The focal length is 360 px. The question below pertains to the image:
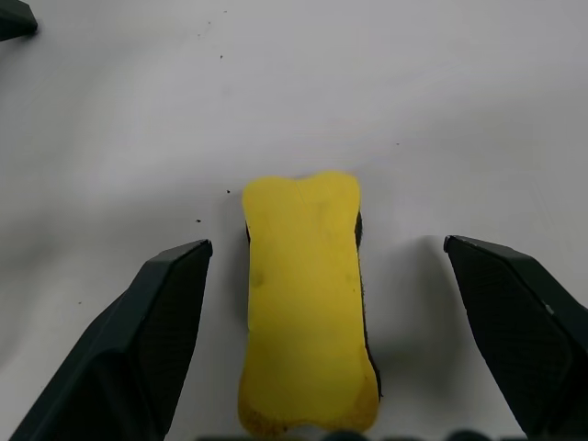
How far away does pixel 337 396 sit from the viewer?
79 millimetres

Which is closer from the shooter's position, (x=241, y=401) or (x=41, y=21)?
(x=241, y=401)

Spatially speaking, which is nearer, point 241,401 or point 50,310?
point 241,401

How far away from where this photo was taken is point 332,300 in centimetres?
8.9

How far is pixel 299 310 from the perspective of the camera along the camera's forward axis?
0.088 meters

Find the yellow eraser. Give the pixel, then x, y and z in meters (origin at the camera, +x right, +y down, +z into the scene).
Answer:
[307, 303], at (0.004, 0.020, 0.089)

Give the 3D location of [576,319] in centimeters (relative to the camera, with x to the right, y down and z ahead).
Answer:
(4.9, 1.7, 6.1)

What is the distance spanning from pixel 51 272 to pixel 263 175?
7.8 centimetres

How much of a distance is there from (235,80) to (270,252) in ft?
0.284

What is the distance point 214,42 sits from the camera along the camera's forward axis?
16.1 centimetres

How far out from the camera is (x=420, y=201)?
0.117 metres

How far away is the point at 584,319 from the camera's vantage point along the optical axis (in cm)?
6.2

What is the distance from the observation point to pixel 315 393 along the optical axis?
80 millimetres

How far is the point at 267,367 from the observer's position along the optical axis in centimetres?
8.3

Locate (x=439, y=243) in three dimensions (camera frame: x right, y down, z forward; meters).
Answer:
(0.046, 0.007, 0.111)

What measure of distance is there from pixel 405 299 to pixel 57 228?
11.9 centimetres
